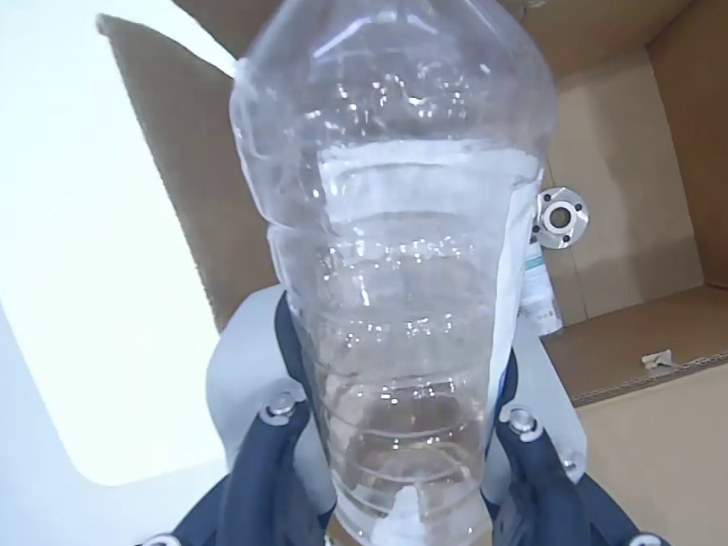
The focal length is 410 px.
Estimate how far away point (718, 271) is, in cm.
34.0
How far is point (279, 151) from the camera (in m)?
0.079
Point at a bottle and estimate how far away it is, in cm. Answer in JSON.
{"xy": [395, 105], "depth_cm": 7.3}
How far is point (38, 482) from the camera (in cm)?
121.8
